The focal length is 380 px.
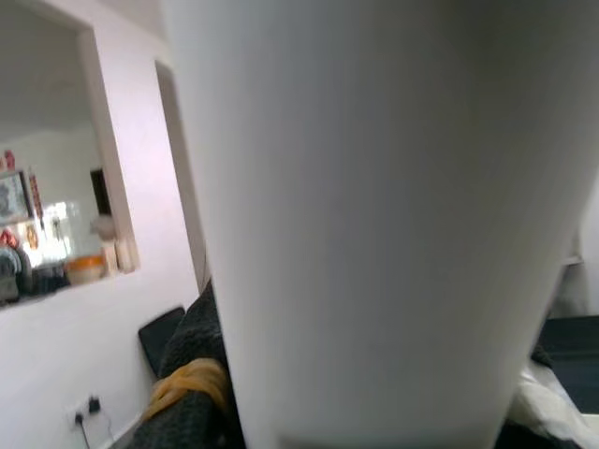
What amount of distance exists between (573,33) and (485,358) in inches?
1.88

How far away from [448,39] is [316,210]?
0.087ft

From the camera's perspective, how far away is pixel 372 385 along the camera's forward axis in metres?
0.062

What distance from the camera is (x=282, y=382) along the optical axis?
0.208 feet

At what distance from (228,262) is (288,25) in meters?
0.036

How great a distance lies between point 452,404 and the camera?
0.209ft

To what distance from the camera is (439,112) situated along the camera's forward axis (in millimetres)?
47

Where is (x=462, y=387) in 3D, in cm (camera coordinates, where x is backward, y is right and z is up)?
(-6.2, 2.6, -2.8)

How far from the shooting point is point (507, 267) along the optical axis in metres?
0.053

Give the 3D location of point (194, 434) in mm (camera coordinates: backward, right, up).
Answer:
(-63, -18, -36)

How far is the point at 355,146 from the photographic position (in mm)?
48

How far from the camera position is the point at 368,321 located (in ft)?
0.183

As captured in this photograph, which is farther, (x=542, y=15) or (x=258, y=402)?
(x=258, y=402)

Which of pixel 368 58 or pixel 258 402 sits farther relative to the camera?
pixel 258 402

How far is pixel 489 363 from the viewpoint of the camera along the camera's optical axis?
6.1 centimetres

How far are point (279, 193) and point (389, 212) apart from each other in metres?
0.015

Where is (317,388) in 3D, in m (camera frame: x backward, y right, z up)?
(-0.062, 0.002, -0.028)

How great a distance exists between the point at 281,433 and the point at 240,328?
22 mm

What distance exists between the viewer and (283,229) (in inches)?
2.09

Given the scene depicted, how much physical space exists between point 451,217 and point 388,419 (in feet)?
0.125
